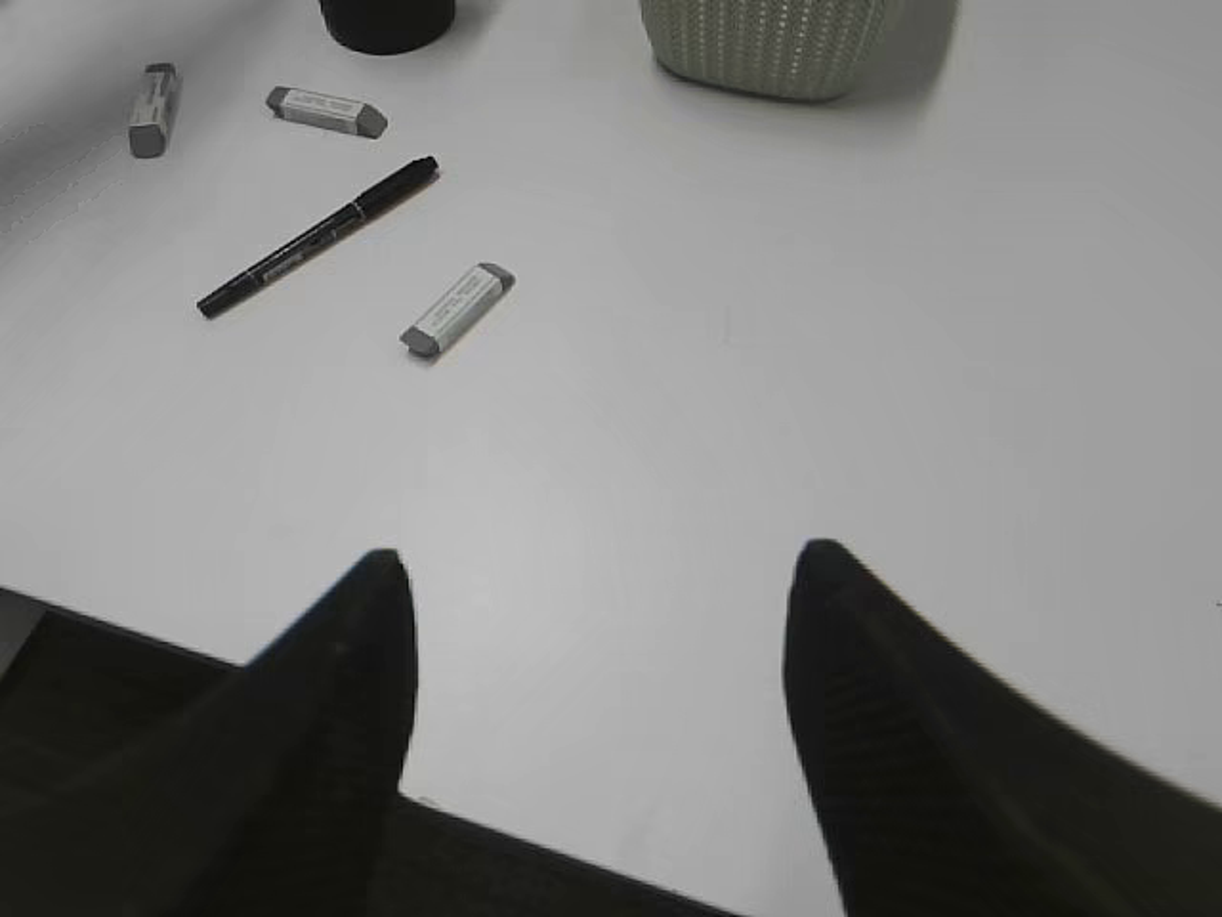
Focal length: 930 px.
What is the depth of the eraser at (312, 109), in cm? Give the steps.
Real size ≈ 6.6 cm
Edge pixels: (267, 100), (387, 124)
Apparent size = √((387 − 267)² + (124 − 100)²) = 122 px
Distance = focal length × real size / apparent size = 930 × 6.6 / 122 = 50.3 cm
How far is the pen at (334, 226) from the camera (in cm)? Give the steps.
Real size ≈ 13.7 cm
Edge pixels: (201, 312), (434, 163)
Apparent size = √((434 − 201)² + (312 − 163)²) = 277 px
Distance = focal length × real size / apparent size = 930 × 13.7 / 277 = 46.0 cm
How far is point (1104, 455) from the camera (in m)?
0.394
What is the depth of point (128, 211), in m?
0.480
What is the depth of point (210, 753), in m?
0.075
